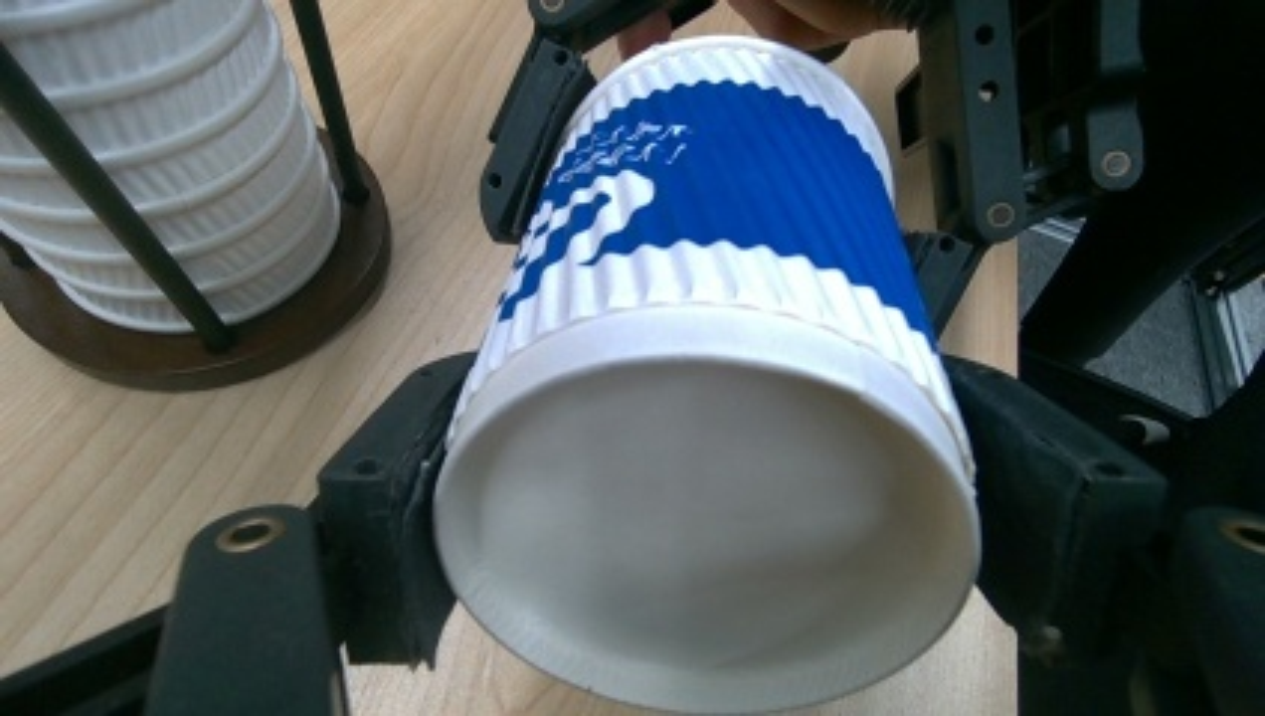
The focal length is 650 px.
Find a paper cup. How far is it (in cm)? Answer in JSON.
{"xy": [708, 529], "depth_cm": 6.9}
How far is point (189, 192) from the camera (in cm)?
14.6
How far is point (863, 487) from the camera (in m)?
0.07
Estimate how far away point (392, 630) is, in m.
0.07
